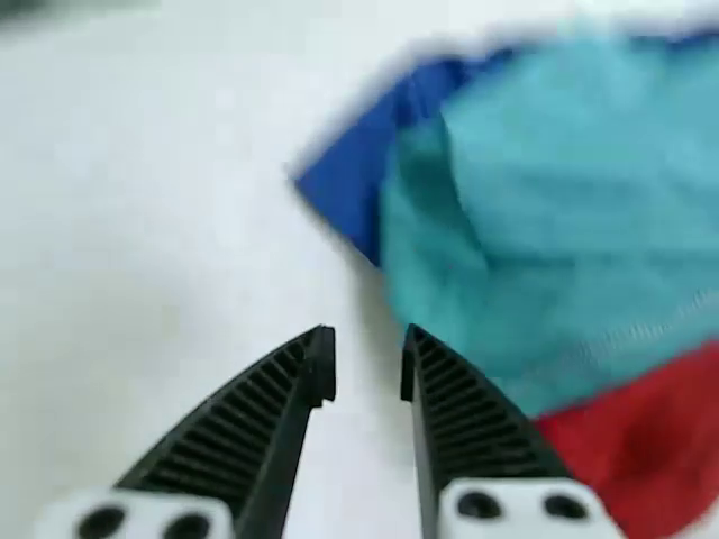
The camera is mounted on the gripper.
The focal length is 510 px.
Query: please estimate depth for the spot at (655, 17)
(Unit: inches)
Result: 13.9 inches
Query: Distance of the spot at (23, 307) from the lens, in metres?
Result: 0.356 metres
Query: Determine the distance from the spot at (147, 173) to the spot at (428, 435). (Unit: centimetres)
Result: 34.9 centimetres
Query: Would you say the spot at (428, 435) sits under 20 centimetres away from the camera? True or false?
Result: True
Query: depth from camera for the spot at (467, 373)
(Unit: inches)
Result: 4.3 inches
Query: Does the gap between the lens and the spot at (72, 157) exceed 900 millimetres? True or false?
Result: False
